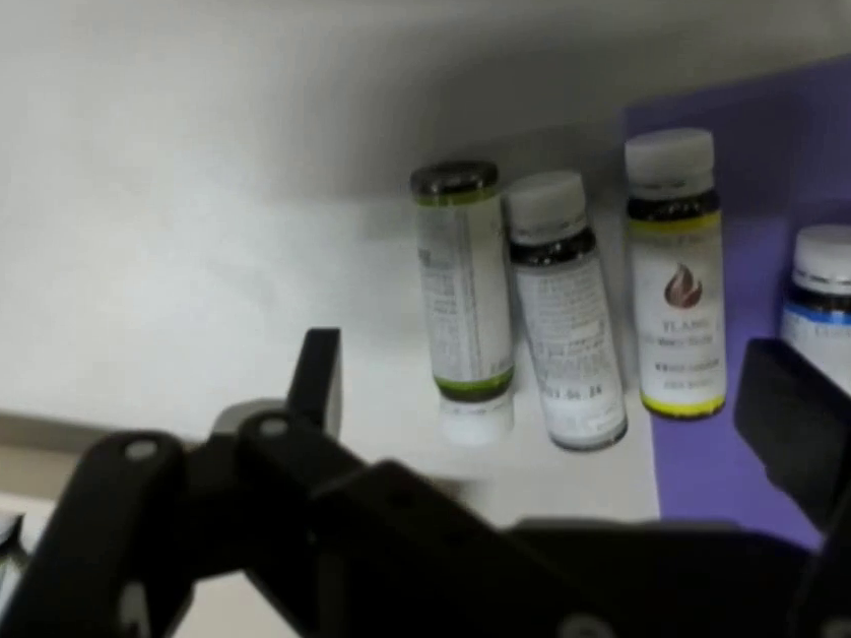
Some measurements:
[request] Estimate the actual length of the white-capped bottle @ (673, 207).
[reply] around 8.0 centimetres
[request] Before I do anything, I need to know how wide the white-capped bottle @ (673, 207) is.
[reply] around 2.3 centimetres
